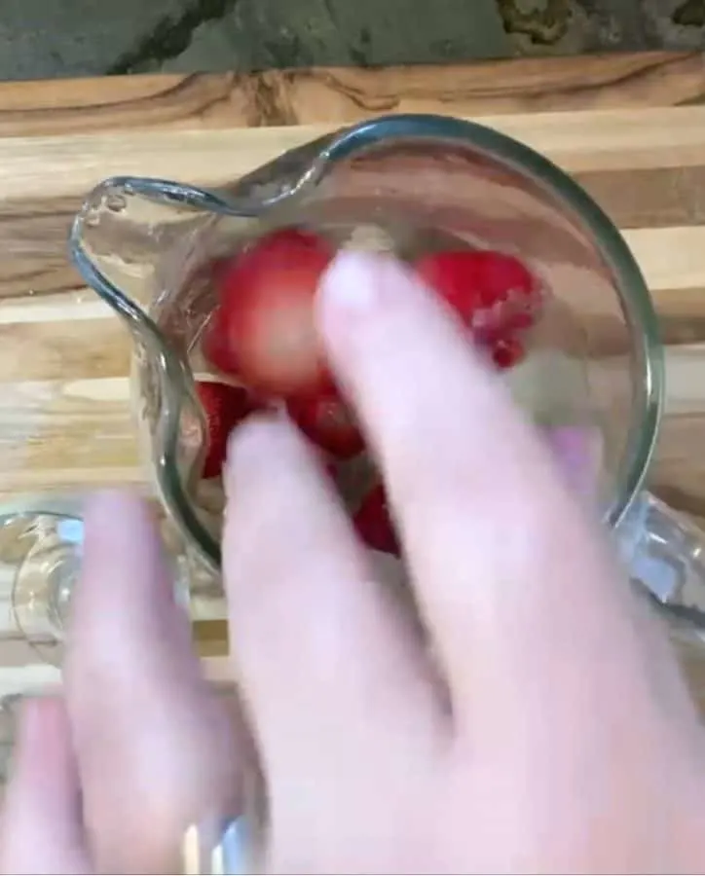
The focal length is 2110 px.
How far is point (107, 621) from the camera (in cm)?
43.3
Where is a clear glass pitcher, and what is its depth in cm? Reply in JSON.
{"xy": [407, 212], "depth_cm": 55.9}
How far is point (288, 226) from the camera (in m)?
0.541
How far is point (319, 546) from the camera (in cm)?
39.3
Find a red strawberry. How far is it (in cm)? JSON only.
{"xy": [271, 314], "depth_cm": 53.1}
